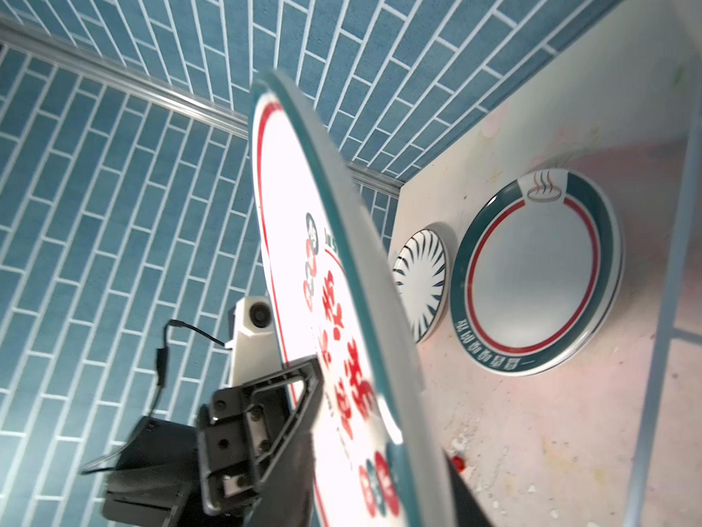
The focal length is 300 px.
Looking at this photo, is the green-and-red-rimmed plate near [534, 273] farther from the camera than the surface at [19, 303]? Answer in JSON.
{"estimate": false}

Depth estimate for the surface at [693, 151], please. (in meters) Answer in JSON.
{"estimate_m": 0.213}

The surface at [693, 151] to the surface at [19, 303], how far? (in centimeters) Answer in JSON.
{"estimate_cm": 93.1}

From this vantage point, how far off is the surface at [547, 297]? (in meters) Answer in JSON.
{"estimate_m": 0.275}

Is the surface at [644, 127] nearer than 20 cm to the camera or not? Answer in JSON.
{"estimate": false}

